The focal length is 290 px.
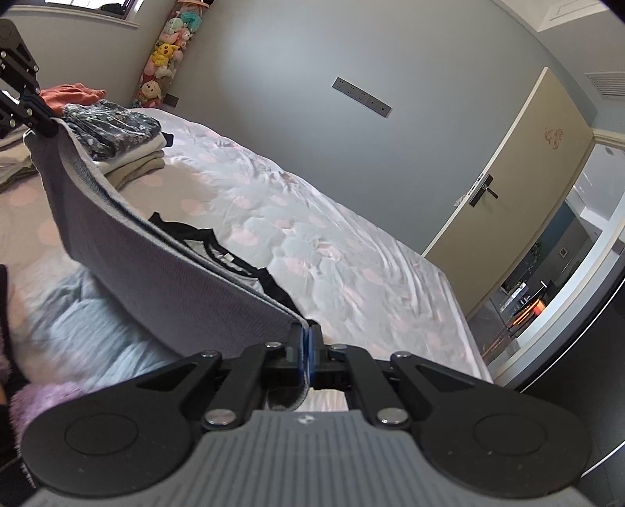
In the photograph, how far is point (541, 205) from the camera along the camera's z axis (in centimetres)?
167.1

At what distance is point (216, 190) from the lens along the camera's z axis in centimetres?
80.7

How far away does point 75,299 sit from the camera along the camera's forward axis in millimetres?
332

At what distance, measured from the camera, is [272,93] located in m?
1.824

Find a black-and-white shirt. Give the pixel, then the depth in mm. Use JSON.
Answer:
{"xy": [219, 250], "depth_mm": 593}

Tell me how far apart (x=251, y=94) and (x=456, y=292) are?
2.175m

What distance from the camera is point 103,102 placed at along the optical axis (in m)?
0.578

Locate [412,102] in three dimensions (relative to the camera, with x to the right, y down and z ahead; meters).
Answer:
(0.719, -1.101, 1.708)

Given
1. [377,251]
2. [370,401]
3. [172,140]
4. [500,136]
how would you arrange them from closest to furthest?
[370,401]
[172,140]
[377,251]
[500,136]

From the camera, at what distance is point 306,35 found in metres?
1.603

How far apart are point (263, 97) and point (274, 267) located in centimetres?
169.7

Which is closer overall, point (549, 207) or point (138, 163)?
point (138, 163)

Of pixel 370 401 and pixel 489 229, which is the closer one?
pixel 370 401

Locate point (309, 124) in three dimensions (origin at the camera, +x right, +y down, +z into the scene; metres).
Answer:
(0.007, -0.961, 1.889)

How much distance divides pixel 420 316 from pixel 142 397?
882mm

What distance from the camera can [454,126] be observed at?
1703 millimetres

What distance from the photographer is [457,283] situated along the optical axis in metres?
2.062

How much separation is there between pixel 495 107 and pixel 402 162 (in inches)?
34.36
